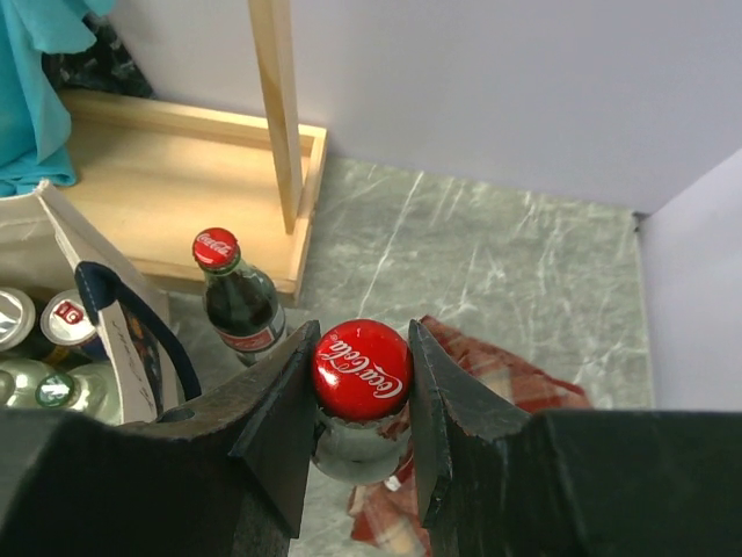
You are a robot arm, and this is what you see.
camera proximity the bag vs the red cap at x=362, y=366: The red cap.
